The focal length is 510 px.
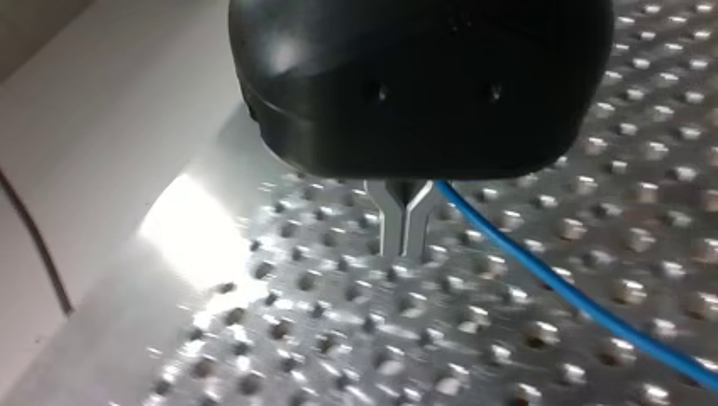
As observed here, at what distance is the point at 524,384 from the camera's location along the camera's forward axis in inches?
5.70

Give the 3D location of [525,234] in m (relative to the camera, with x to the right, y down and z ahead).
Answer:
(0.055, 0.005, 0.176)

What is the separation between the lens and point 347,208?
0.673 ft

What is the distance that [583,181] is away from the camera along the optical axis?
0.184 meters

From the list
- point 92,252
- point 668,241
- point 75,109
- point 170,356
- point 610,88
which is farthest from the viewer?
point 75,109

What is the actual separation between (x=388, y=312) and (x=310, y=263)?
3.8cm

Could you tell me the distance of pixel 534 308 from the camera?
0.519 feet

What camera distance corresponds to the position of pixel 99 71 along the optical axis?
6.235 feet

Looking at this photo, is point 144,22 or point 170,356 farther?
point 144,22

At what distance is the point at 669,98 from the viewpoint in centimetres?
19.8

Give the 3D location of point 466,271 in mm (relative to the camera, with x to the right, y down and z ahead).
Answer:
(34, 18, 173)

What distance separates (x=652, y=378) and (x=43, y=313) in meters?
1.286

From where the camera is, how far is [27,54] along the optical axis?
7.009ft

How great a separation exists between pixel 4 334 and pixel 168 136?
67.1 centimetres

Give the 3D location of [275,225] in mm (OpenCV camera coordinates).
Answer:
(-36, 3, 209)

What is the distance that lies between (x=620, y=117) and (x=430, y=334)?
113 mm

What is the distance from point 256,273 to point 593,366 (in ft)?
0.390

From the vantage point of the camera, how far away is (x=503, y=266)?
17.1 cm

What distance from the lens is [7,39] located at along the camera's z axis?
6.706 ft

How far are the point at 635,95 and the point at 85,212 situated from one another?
56.76 inches

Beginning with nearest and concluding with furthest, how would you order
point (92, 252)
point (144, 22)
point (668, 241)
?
point (668, 241), point (92, 252), point (144, 22)

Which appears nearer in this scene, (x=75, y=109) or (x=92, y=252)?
(x=92, y=252)

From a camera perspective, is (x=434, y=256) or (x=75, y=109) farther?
(x=75, y=109)
